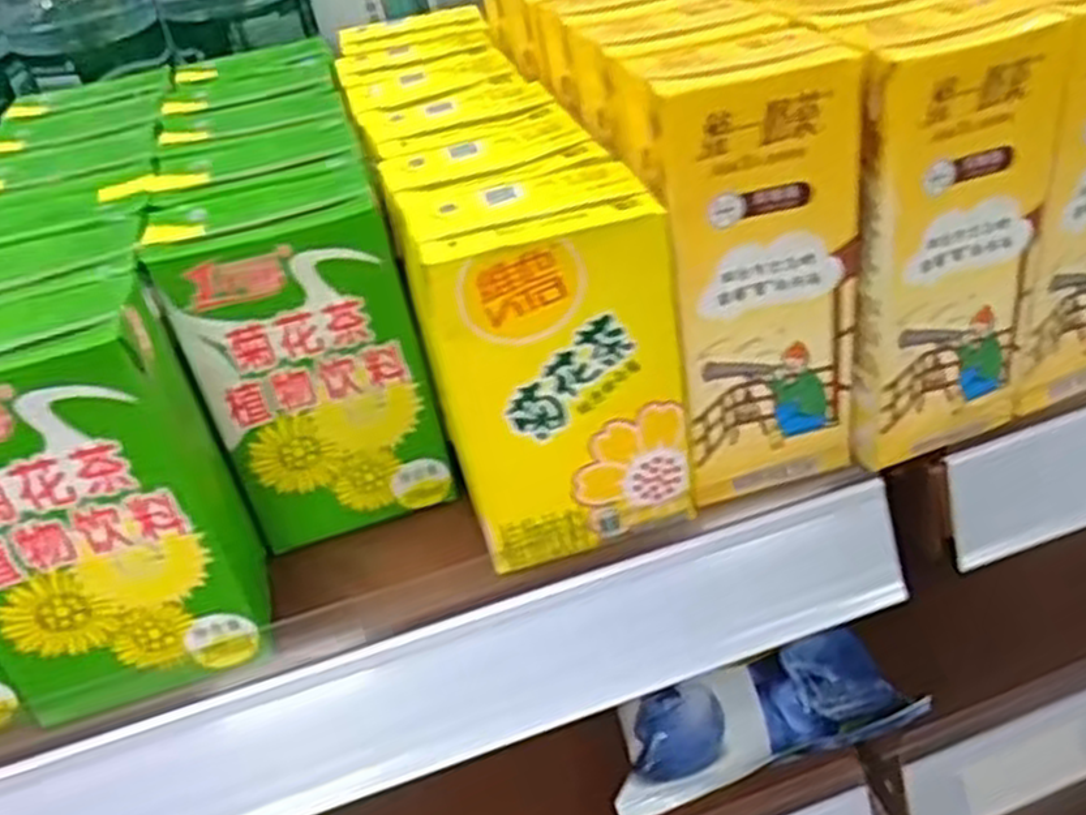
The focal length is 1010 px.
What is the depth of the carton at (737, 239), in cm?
30.7
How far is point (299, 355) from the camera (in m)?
0.300
